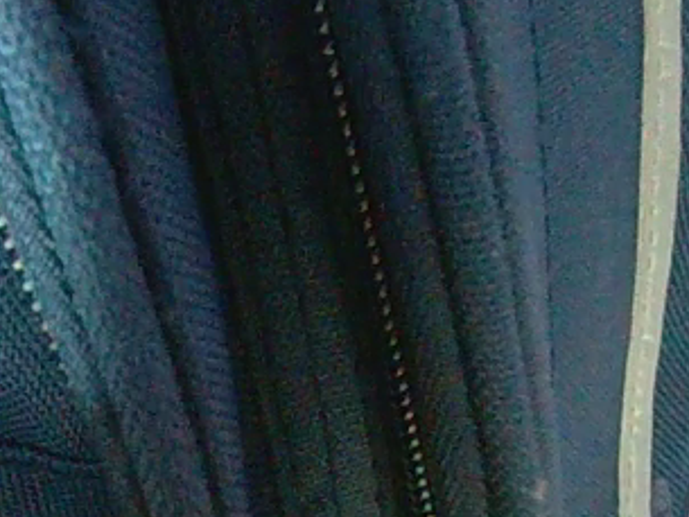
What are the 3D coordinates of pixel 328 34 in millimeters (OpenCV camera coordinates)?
(-1, -16, 66)

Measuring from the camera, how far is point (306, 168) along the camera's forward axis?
7.0 cm

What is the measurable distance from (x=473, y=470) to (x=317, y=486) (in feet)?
0.047

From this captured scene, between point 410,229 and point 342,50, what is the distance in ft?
0.049

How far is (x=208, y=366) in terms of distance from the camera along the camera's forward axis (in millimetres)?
63

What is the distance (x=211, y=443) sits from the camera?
6.4cm

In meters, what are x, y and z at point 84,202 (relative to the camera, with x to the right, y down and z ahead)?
(-0.017, -0.004, 0.056)

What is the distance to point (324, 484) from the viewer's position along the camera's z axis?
0.271 feet

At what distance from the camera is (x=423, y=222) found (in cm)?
7.2

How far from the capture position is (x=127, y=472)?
0.204ft

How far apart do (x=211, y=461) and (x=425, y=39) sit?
0.035 m

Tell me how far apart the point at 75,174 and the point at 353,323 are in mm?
29

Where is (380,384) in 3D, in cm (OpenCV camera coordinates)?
(0.3, 1.1, 7.8)

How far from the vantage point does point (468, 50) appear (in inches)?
2.76

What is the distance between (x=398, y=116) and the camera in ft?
0.226

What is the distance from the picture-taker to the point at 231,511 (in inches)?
2.62

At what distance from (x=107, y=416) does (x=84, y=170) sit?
17mm
